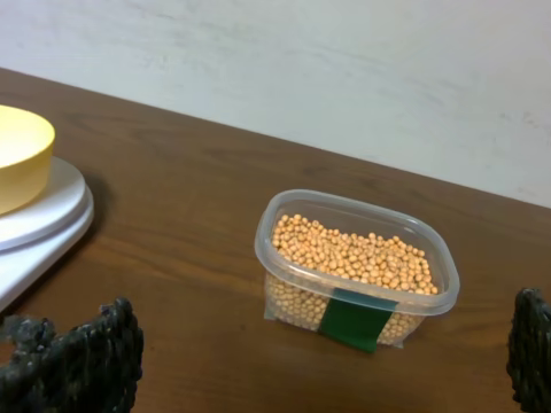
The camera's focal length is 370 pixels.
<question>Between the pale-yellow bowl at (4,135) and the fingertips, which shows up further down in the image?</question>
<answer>The fingertips</answer>
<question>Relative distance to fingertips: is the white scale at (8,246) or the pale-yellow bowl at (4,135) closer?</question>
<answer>The white scale</answer>
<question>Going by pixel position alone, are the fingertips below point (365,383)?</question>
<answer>No</answer>
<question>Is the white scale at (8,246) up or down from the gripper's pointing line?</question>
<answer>Down</answer>
